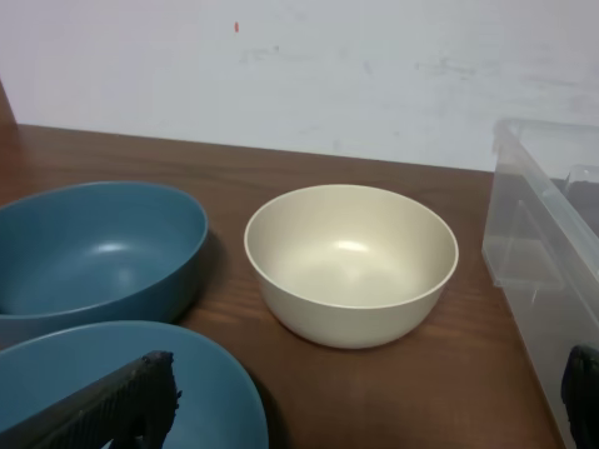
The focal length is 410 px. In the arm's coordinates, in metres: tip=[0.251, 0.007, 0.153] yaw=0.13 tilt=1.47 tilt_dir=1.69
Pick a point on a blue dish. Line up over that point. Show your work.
Blue dish: pixel (79, 257)
Going straight down, the gripper lands: below the image
Error right in the image ≈ -0.234 m
Error up in the image ≈ 0.226 m
Image right, in the arm's axes = (cos(yaw), sin(yaw)) = (cos(0.13), sin(0.13)) = (0.992, 0.130)
Image up, in the arm's axes = (-sin(yaw), cos(yaw)) = (-0.130, 0.992)
Move = error right * image right + error up * image up = -0.234 * (0.992, 0.130) + 0.226 * (-0.130, 0.992) = (-0.262, 0.194) m
New position = tip + move = (0.251, 0.007) + (-0.262, 0.194) = (-0.011, 0.201) m
Distance to move = sqrt((-0.262)^2 + 0.194^2) = 0.326 m
Lined up before the move (within 0.02 m)? 0.326 >= 0.02, so no
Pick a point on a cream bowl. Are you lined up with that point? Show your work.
Cream bowl: pixel (352, 250)
Going straight down, the gripper lands: below the image
Error right in the image ≈ 0.008 m
Error up in the image ≈ 0.263 m
Image right, in the arm's axes = (cos(yaw), sin(yaw)) = (cos(0.13), sin(0.13)) = (0.992, 0.130)
Image up, in the arm's axes = (-sin(yaw), cos(yaw)) = (-0.130, 0.992)
Move = error right * image right + error up * image up = 0.008 * (0.992, 0.130) + 0.263 * (-0.130, 0.992) = (-0.026, 0.262) m
New position = tip + move = (0.251, 0.007) + (-0.026, 0.262) = (0.225, 0.269) m
Distance to move = sqrt((-0.026)^2 + 0.262^2) = 0.263 m
Lined up (within 0.02 m)? 0.263 >= 0.02, so no
